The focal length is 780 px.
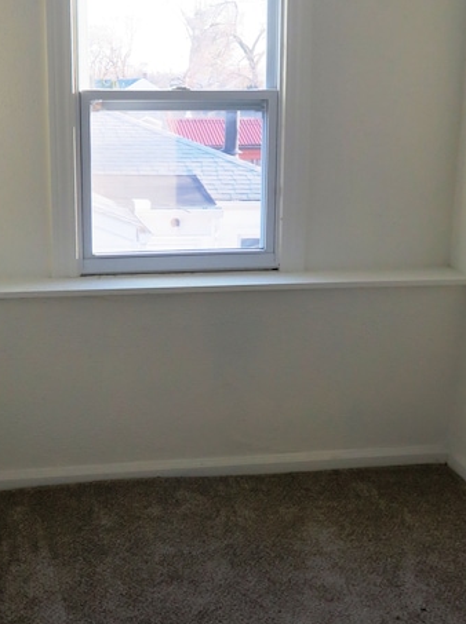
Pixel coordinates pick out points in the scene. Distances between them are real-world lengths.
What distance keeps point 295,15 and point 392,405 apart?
5.21ft

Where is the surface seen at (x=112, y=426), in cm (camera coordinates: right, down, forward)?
(-47, 44, 302)

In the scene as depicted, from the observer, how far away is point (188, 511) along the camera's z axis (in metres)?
2.85

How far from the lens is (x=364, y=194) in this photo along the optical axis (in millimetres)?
3128

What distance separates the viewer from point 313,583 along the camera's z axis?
247 centimetres

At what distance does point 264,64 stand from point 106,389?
4.57ft

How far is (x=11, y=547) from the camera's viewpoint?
8.48ft

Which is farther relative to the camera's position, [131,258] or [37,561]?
[131,258]

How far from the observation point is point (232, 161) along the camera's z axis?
303 centimetres

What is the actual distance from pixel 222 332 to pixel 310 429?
561 millimetres

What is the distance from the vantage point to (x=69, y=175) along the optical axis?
2854 millimetres

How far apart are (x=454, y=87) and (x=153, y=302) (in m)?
1.45

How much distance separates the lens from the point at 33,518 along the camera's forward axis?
2.76m

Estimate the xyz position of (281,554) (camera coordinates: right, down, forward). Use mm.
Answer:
(157, 796, 2613)

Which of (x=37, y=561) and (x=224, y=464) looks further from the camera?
(x=224, y=464)

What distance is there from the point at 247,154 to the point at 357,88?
49cm

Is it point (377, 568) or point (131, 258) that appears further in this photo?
point (131, 258)

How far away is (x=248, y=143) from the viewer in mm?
3027

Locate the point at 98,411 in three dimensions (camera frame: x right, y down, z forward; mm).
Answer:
(-521, 381, 2991)

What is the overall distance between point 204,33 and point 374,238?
3.46 feet

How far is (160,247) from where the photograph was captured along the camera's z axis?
3043 mm
